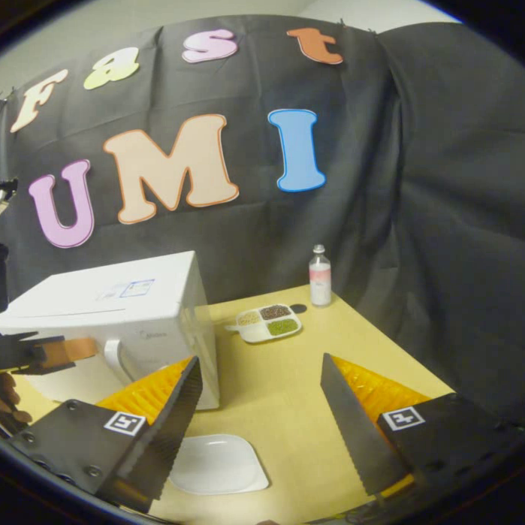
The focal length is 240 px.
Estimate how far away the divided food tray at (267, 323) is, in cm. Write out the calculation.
Physical span: about 17.5 cm
Opposite edges: (234, 331), (297, 316)
Span in the image = sqrt((297 - 234)^2 + (331 - 316)^2) = 65 px
Distance from the camera = focal length * physical span / span in the image = 240 * 17.5 / 65 = 64.6 cm
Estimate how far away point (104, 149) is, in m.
0.552
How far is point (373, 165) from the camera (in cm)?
73.5
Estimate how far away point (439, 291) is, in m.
0.715
